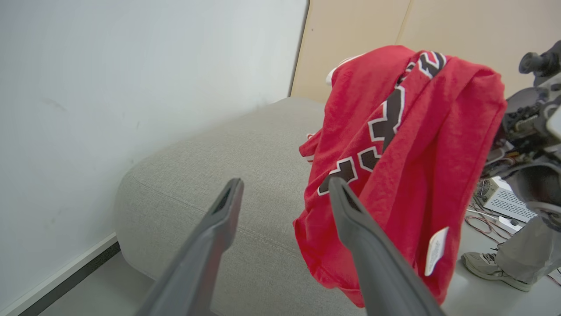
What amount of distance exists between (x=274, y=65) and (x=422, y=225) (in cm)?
122.8

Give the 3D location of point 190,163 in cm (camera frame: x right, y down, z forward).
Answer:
(-18.6, -0.8, 44.3)

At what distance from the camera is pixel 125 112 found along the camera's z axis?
49.7cm

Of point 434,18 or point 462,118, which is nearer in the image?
point 462,118

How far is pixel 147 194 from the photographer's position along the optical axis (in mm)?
397

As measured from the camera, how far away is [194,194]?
390mm

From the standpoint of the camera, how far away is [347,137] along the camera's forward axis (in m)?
0.210

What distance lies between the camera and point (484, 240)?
3.142 feet

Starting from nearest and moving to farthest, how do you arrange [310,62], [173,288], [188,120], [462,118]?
1. [173,288]
2. [462,118]
3. [188,120]
4. [310,62]

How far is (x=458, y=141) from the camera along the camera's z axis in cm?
15.7

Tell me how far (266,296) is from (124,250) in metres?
0.342

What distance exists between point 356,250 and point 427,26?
1614 mm

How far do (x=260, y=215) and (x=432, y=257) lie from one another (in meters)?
0.261

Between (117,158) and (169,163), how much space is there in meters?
0.192

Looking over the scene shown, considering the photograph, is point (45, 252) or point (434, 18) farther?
point (434, 18)

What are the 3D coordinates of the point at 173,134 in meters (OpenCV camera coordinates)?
(-0.336, -0.103, 0.668)

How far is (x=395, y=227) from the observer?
17.3cm

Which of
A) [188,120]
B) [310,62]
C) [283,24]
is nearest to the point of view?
[188,120]

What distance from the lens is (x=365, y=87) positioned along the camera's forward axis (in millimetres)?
201

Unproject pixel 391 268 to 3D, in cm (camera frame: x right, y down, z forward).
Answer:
(3.2, 3.0, 6.2)

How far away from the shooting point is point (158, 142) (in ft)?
2.043

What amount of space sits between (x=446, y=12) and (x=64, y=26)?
64.20 inches

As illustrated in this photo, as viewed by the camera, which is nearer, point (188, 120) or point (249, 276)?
point (249, 276)
